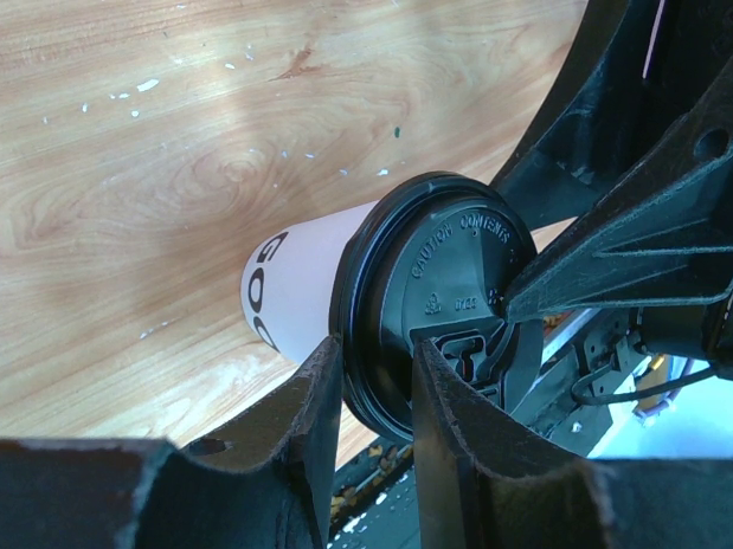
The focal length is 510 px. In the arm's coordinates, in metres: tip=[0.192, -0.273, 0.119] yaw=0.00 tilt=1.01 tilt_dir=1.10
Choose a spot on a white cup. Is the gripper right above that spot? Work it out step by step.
White cup: at (289, 275)
Where the gripper would land: (376, 348)
Offset right in the picture ≈ -0.002 m
Offset up in the picture ≈ 0.021 m
Picture right, in the arm's axes = (cos(yaw), sin(yaw)) = (cos(0.00), sin(0.00)) = (1.000, 0.000)
Picture up, in the arm's axes = (-sin(yaw), cos(yaw)) = (0.000, 1.000)
Move = offset right × picture right + offset up × picture up = -0.002 × (1.000, 0.000) + 0.021 × (0.000, 1.000) = (-0.002, 0.021) m
New position = tip + move = (0.192, -0.273) + (-0.002, 0.021) = (0.190, -0.252) m
Length of the move = √((-0.002)² + 0.021²) = 0.021 m
Lined up (within 0.02 m)? 0.021 ≥ 0.02, so no
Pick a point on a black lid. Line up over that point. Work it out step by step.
Black lid: at (439, 249)
Where the gripper would land: (376, 348)
Offset right in the picture ≈ 0.019 m
Offset up in the picture ≈ 0.030 m
Picture right, in the arm's axes = (cos(yaw), sin(yaw)) = (cos(0.00), sin(0.00)) = (1.000, 0.000)
Picture up, in the arm's axes = (-sin(yaw), cos(yaw)) = (0.000, 1.000)
Move = offset right × picture right + offset up × picture up = 0.019 × (1.000, 0.000) + 0.030 × (0.000, 1.000) = (0.019, 0.030) m
New position = tip + move = (0.192, -0.273) + (0.019, 0.030) = (0.211, -0.243) m
Length of the move = √(0.019² + 0.030²) = 0.036 m
Lined up before moving (within 0.02 m)? 0.036 ≥ 0.02, so no
